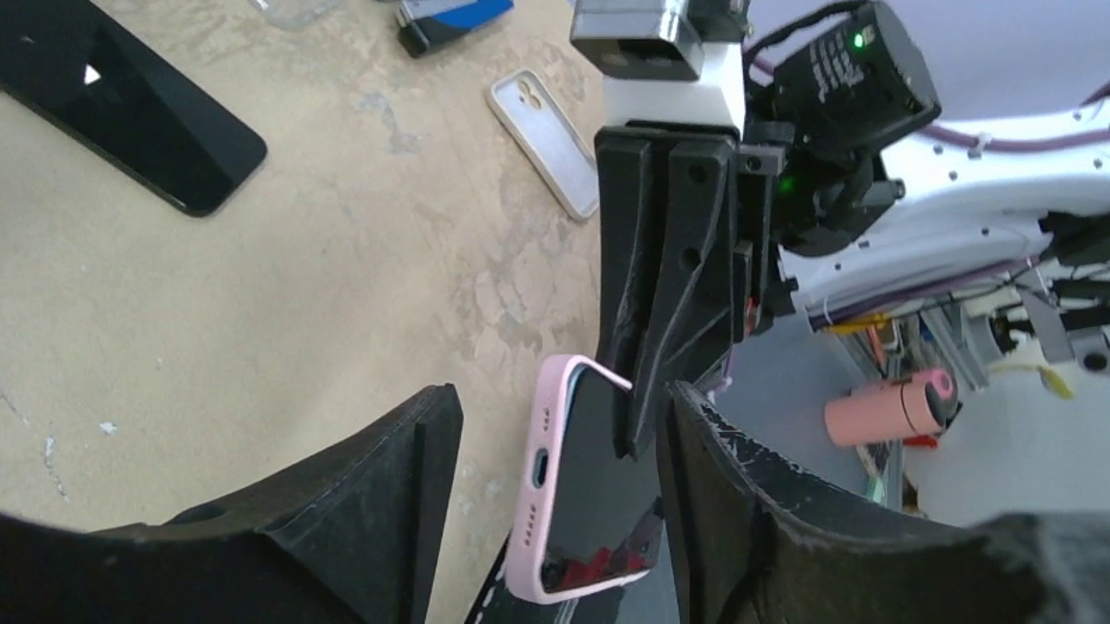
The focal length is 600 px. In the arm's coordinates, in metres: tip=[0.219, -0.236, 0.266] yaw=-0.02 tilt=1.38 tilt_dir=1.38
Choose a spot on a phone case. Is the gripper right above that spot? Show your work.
Phone case: pixel (538, 512)
Going straight down, the gripper lands at: (241, 507)
Offset right in the image ≈ 0.021 m
Offset up in the image ≈ -0.022 m
Image right, in the arm's axes = (cos(yaw), sin(yaw)) = (cos(-0.02), sin(-0.02)) = (1.000, -0.020)
Image up, in the arm's axes = (-sin(yaw), cos(yaw)) = (0.020, 1.000)
Move = offset right · image right + offset up · image up = 0.021 · (1.000, -0.020) + (-0.022) · (0.020, 1.000) = (0.021, -0.022) m
New position = tip + move = (0.219, -0.236) + (0.021, -0.022) = (0.240, -0.258) m
Distance to move = √(0.021² + (-0.022)²) = 0.030 m
Lined up (within 0.02 m)? 0.030 ≥ 0.02, so no
